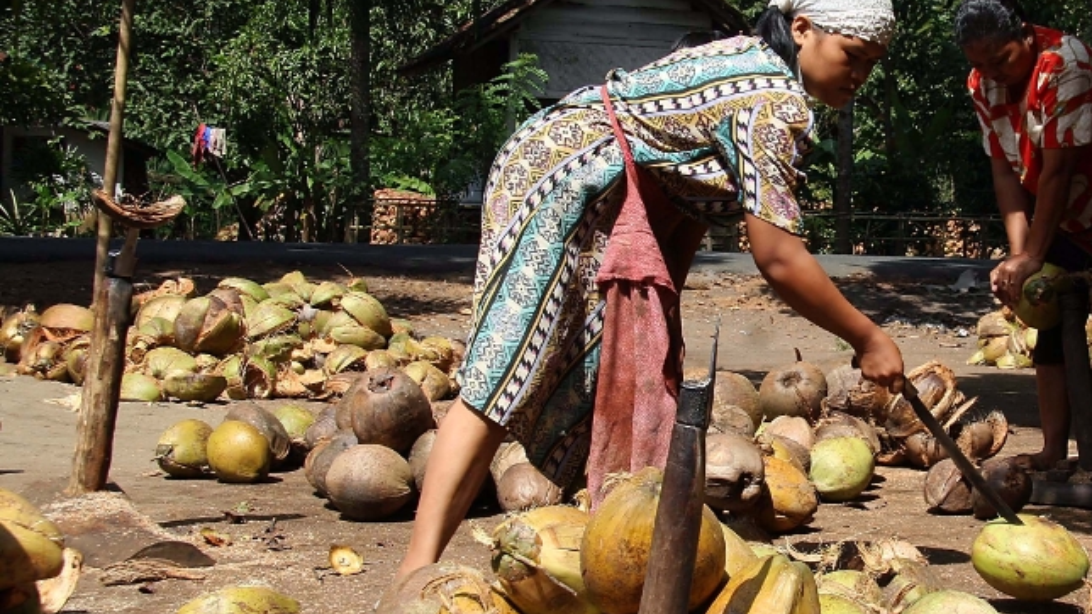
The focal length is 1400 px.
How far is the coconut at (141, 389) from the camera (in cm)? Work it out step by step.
Opposite edges: (119, 388), (162, 388)
Physical size: about 20.3 cm
Apparent size = 162 - 119 = 43 px
Distance from the camera = focal length * physical size / apparent size = 1400 * 20.3 / 43 = 660.9 cm
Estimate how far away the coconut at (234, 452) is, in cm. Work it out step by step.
Opposite edges: (206, 453), (270, 453)
Physical size: about 23.8 cm
Apparent size = 270 - 206 = 64 px
Distance from the camera = focal length * physical size / apparent size = 1400 * 23.8 / 64 = 520.6 cm
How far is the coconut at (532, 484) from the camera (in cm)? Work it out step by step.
Opposite edges: (496, 490), (560, 490)
Physical size: about 19.9 cm
Apparent size = 560 - 496 = 64 px
Distance from the camera = focal length * physical size / apparent size = 1400 * 19.9 / 64 = 435.3 cm
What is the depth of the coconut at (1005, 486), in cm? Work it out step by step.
Opposite edges: (995, 457), (994, 517)
Physical size: about 19.3 cm
Apparent size = sqrt((995 - 994)^2 + (517 - 457)^2) = 60 px
Distance from the camera = focal length * physical size / apparent size = 1400 * 19.3 / 60 = 450.3 cm
